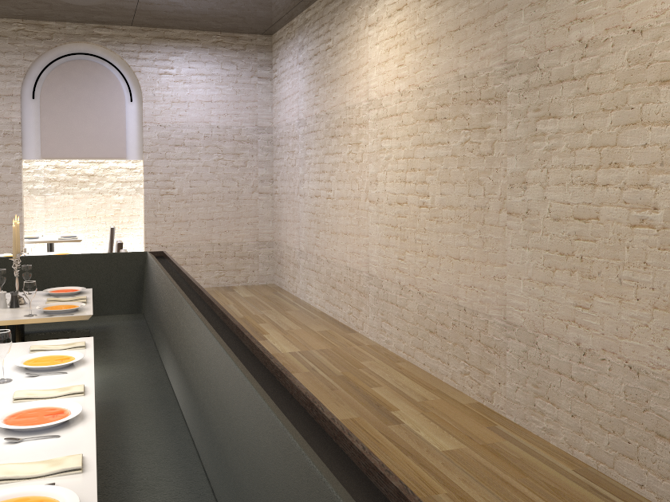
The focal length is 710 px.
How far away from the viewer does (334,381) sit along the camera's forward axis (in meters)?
5.87

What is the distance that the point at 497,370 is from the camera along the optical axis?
506cm

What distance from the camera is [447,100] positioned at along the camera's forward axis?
219 inches

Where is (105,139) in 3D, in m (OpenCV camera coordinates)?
(-3.32, -1.61, 10.17)

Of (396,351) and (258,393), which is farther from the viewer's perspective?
(396,351)

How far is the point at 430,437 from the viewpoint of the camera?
4.62m

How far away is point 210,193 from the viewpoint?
35.0 ft

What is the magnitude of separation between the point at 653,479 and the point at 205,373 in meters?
2.35

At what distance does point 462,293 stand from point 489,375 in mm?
663

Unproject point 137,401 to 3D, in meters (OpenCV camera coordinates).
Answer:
(-1.09, 0.82, 3.97)

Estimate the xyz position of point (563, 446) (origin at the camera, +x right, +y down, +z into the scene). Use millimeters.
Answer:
(1392, 1188, 4392)

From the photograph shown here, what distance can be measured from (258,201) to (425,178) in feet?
17.4

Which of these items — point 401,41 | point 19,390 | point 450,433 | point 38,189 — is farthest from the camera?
point 38,189

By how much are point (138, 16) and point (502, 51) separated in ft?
20.5

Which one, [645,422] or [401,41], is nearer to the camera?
[645,422]

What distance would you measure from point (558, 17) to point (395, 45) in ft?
8.03

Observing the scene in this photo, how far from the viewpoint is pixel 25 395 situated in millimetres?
2961

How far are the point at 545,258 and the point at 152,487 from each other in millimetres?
2726

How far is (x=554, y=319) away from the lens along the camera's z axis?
4.40 meters

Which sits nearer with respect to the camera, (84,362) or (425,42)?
(84,362)

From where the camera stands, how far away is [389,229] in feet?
22.2

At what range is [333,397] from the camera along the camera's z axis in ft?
17.9

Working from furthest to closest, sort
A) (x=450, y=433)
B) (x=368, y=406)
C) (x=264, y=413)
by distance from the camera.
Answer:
(x=368, y=406) → (x=450, y=433) → (x=264, y=413)
